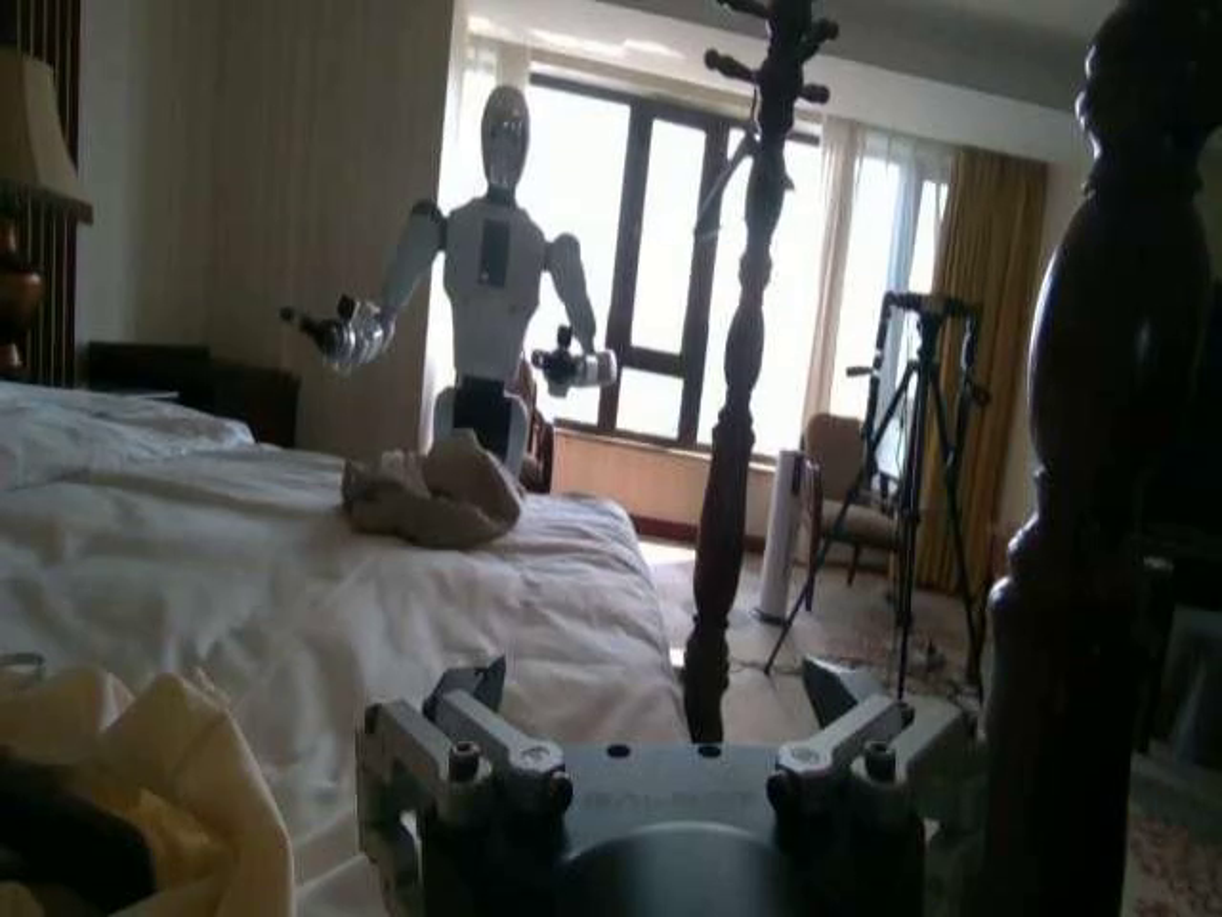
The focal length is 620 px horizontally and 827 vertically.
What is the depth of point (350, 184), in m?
3.283
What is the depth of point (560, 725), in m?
0.600
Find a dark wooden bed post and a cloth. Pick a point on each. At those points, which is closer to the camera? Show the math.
Dark wooden bed post: at (1127, 291), depth ≈ 33.1 cm
Cloth: at (401, 501), depth ≈ 109.9 cm
Compare the depths: 33.1 < 109.9
Closer to the camera: dark wooden bed post
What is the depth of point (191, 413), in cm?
152.2
